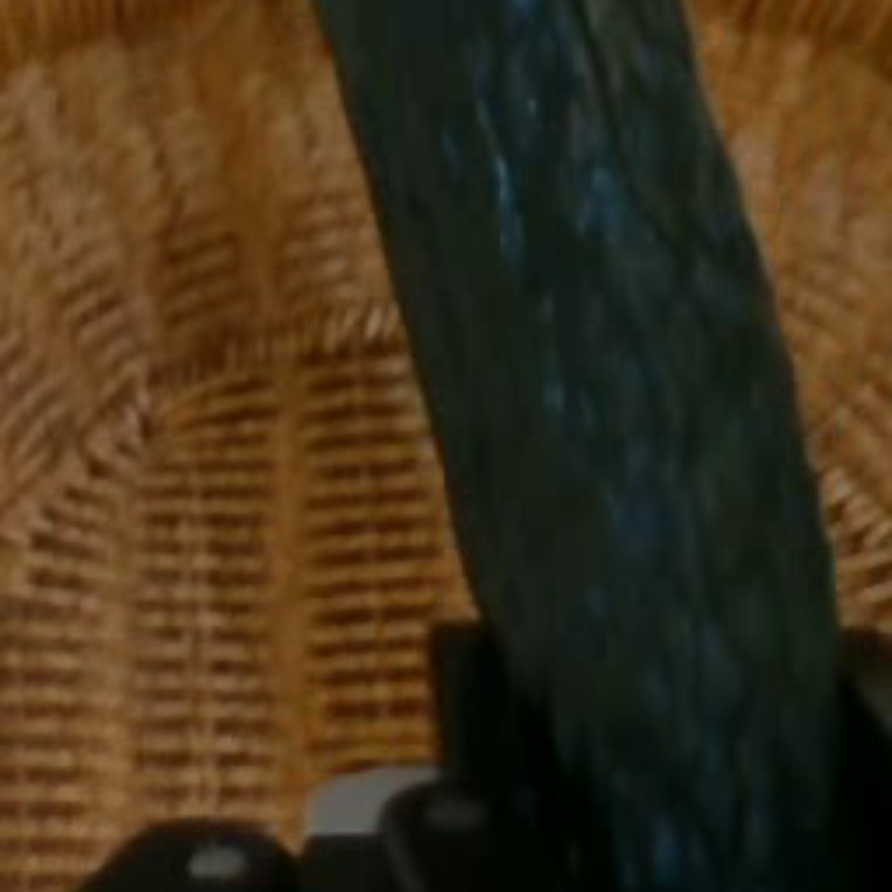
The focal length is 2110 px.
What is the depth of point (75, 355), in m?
0.359
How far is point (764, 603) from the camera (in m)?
0.155
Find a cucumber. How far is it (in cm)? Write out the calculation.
Pixel: (561, 243)
Edges: (411, 345), (756, 253)
Size in the image = sqrt((756 - 411)^2 + (345 - 253)^2) = 357 px
Real size: about 2.7 cm
Depth = focal length * real size / size in the image = 2110 * 2.7 / 357 = 16.0 cm
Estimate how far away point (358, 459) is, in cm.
35.2
